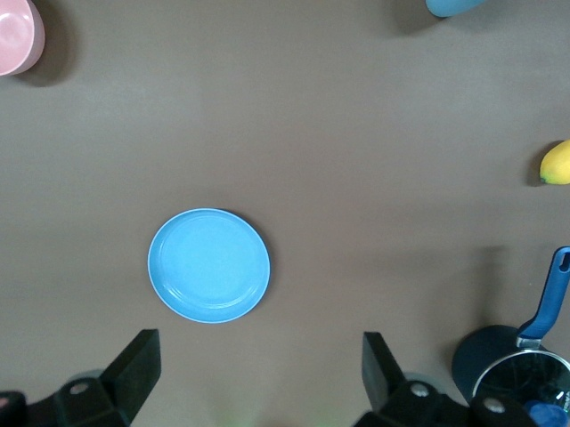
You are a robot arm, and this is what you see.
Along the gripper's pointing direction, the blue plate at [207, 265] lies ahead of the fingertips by 40.9 centimetres.
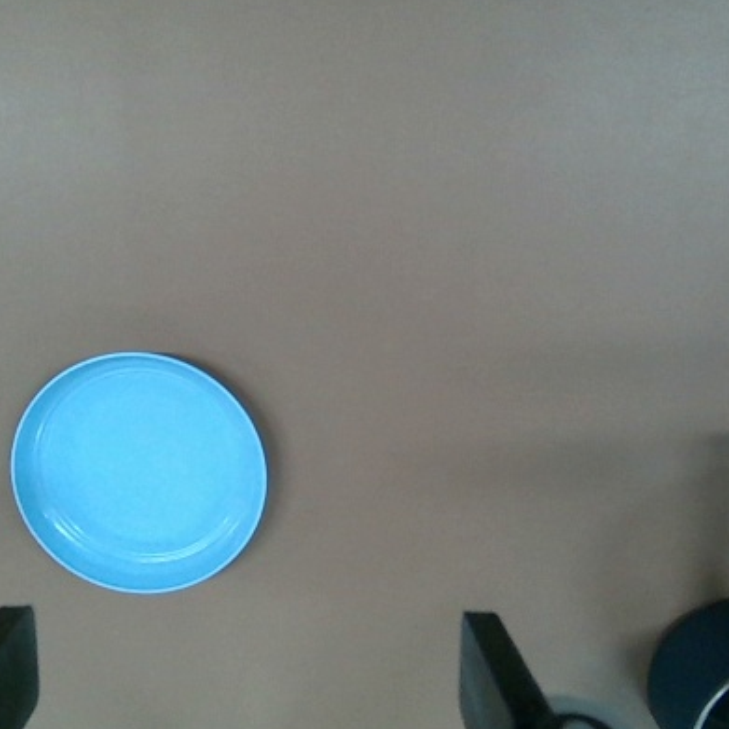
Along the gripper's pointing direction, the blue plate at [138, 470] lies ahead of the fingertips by 41.0 centimetres.
